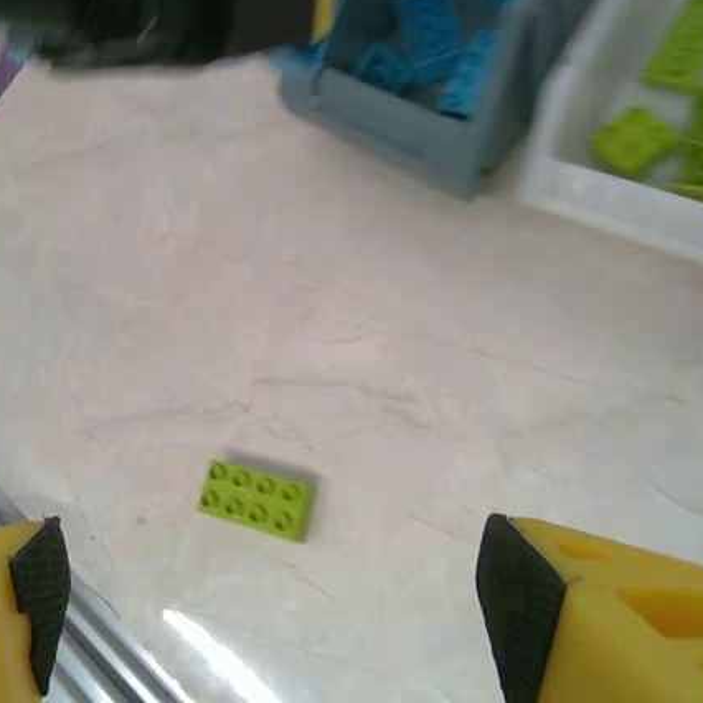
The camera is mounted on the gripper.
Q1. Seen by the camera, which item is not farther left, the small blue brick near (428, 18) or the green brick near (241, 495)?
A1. The small blue brick

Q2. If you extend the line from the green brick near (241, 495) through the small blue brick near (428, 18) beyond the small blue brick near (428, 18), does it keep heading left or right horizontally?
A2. Right

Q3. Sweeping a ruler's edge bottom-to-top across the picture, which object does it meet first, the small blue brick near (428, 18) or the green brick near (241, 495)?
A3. The green brick

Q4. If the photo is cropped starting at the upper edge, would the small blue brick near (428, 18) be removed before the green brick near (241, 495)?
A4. Yes

